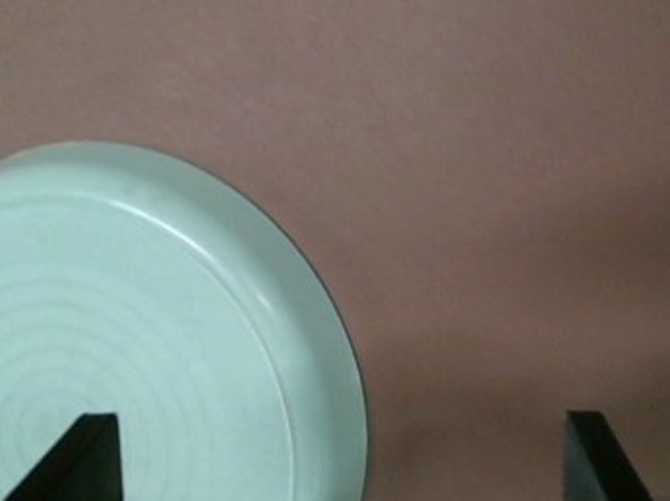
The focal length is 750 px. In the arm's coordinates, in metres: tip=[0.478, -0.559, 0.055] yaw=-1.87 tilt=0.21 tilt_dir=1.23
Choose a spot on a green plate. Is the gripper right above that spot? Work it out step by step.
Green plate: pixel (93, 277)
Where the gripper would land: (399, 335)
Gap right in the picture ≈ -0.089 m
Gap up in the picture ≈ 0.020 m
Picture right, in the arm's axes = (cos(yaw), sin(yaw)) = (cos(-1.87), sin(-1.87)) = (-0.295, -0.956)
Picture up, in the arm's axes = (-sin(yaw), cos(yaw)) = (0.956, -0.295)
Move = gap right · picture right + gap up · picture up = -0.089 · (-0.295, -0.956) + 0.020 · (0.956, -0.295) = (0.045, 0.079) m
Target = tip + move = (0.478, -0.559) + (0.045, 0.079) = (0.523, -0.480) m
Distance to move = √(0.045² + 0.079²) = 0.091 m
Lined up (within 0.02 m)? 0.091 ≥ 0.02, so no
